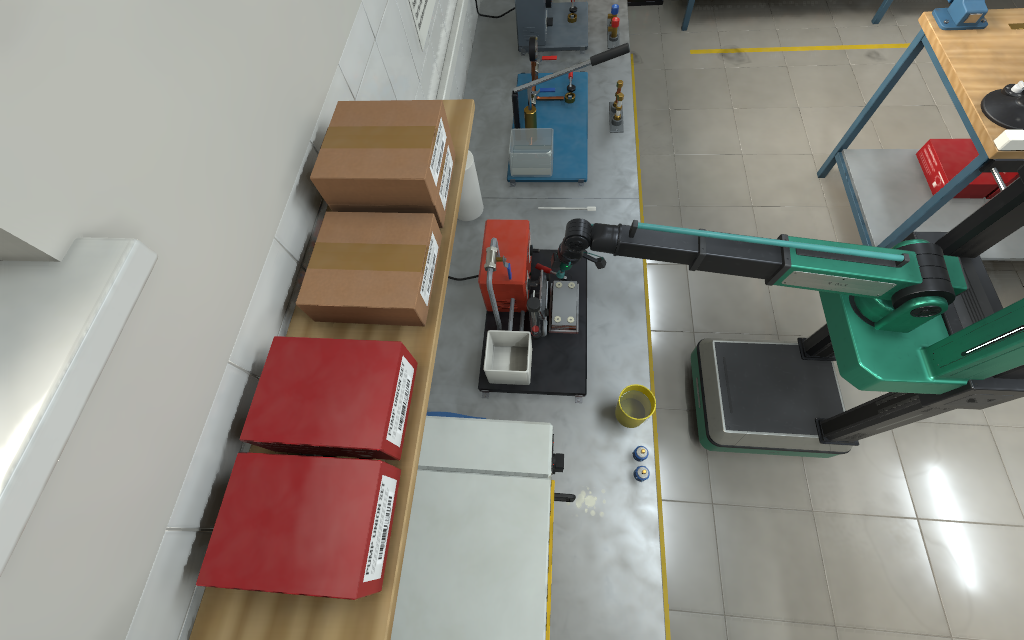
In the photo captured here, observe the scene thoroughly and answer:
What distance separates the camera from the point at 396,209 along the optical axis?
728mm

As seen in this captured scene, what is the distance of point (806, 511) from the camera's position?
187.5cm

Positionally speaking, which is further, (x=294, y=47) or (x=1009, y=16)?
(x=1009, y=16)

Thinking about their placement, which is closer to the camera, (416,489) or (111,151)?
(111,151)

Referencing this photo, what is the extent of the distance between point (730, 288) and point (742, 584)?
4.476ft

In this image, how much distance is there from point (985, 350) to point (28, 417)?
152.9cm

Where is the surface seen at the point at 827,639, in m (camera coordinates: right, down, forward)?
(1.186, 1.202, 1.684)

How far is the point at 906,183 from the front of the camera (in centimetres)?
228.7

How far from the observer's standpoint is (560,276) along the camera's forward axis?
1.322m

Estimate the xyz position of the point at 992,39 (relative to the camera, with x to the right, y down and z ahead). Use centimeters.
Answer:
(188.7, -110.2, 175.9)

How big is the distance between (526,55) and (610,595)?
79.31 inches

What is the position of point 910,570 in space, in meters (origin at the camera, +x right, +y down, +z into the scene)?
(1.564, 0.983, 1.757)

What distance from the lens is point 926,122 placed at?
273.3 centimetres

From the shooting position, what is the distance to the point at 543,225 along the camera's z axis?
1541 mm

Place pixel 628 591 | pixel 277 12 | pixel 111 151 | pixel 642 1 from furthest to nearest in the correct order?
1. pixel 642 1
2. pixel 628 591
3. pixel 277 12
4. pixel 111 151

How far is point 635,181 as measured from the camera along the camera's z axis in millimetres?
1593

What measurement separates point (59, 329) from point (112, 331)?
0.106 ft

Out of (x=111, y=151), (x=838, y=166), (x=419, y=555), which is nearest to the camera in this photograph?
(x=111, y=151)

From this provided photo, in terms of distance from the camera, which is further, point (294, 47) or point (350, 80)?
point (350, 80)

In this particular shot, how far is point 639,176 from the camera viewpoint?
273.0cm

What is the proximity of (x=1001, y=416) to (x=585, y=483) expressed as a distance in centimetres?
212.5

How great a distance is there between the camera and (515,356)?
1311 millimetres

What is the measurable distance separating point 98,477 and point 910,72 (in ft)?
14.070
